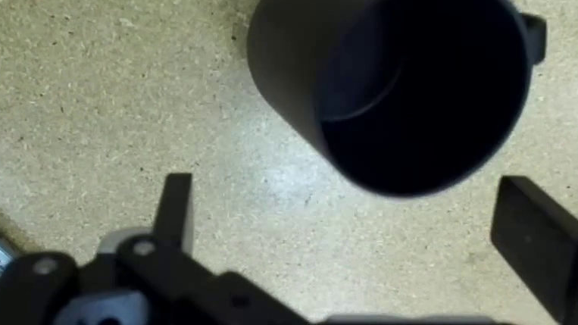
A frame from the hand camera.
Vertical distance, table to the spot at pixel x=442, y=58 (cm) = 4.5
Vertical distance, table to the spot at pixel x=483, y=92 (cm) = 7.8
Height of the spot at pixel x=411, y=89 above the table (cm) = 2.9
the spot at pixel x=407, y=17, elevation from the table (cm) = 1.8
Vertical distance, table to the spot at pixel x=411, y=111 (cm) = 4.1
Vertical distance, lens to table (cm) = 27.2
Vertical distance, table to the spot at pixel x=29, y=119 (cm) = 0.0
